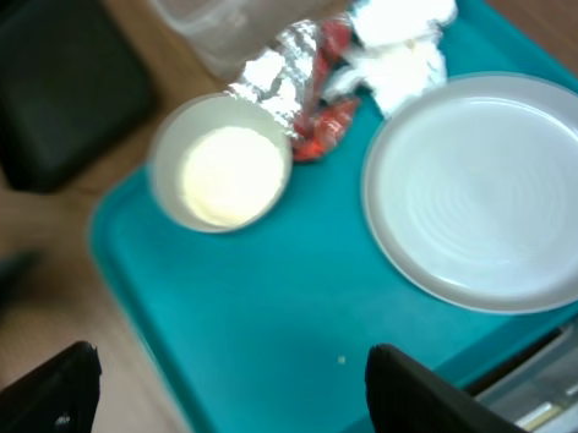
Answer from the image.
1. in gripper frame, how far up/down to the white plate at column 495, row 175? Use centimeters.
It's 2.8 cm down.
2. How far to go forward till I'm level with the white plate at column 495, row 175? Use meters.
Approx. 0.228 m.
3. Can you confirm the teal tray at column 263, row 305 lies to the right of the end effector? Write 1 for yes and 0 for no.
1
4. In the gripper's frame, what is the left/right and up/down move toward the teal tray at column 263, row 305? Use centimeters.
Move the gripper 2.6 cm to the right and 13.9 cm down.
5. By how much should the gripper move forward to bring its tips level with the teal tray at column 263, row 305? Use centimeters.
Looks like 20.9 cm.
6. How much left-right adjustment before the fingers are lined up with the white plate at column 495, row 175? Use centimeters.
Best guess: 20.8 cm to the right.
